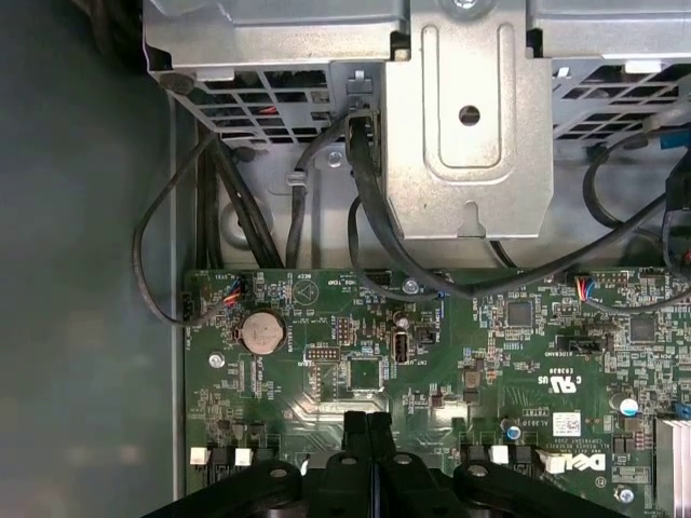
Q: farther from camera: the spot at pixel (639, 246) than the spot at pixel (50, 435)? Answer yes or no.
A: yes
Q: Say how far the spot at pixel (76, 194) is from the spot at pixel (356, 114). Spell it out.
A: ninety-four millimetres
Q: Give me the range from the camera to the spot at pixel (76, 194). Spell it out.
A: one hundred thirty-three millimetres
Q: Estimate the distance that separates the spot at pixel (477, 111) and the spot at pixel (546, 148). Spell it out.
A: twenty-three millimetres
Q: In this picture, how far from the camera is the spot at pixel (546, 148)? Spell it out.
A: one hundred twenty-three millimetres
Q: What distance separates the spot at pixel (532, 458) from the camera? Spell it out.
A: one hundred ninety-eight millimetres
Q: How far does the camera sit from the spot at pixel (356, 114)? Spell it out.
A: one hundred forty-five millimetres
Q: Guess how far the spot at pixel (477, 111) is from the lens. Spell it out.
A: one hundred twenty-five millimetres
